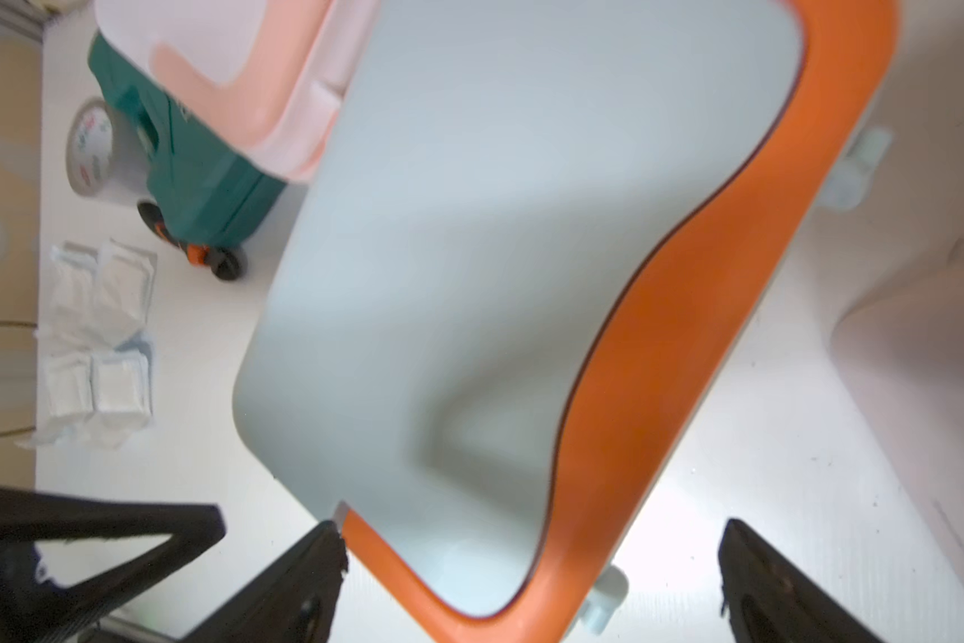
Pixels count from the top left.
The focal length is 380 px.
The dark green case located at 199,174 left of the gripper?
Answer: Yes.
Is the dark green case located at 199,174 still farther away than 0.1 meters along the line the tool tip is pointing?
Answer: Yes.
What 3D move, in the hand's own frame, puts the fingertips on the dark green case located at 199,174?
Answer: Left by 0.269 meters; up by 0.057 meters; forward by 0.264 meters.
